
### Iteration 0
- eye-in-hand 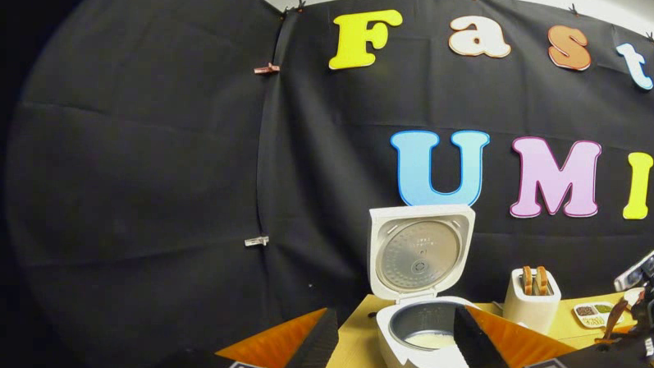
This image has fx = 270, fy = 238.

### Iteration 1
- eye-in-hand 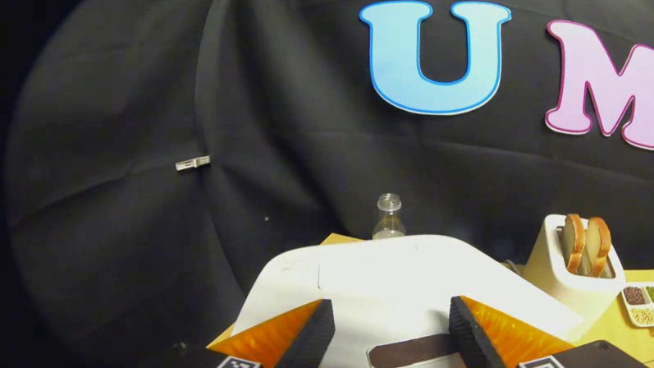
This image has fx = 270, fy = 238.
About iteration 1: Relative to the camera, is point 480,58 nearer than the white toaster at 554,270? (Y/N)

N.

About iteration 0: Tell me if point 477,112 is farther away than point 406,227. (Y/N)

Y.

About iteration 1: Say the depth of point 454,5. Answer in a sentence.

Point 454,5 sits 15.2 in from the camera.

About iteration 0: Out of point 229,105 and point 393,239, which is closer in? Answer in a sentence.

Of the two, point 229,105 and point 393,239, the one nearest the camera is point 393,239.

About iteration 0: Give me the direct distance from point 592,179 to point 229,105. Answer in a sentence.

The Euclidean distance from point 592,179 to point 229,105 measures 52.0 in.

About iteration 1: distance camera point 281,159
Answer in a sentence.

The camera sees point 281,159 at a depth of 28.4 in.

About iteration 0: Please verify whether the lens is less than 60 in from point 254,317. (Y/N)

Y.

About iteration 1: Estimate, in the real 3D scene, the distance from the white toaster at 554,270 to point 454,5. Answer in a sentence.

Measured point to point, the white toaster at 554,270 and point 454,5 are 23.3 in apart.

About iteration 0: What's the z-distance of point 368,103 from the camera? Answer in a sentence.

Along the camera's viewing axis, point 368,103 is 35.7 in out.

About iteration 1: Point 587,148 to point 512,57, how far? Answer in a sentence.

The segment joining point 587,148 and point 512,57 has a length of 10.8 in.

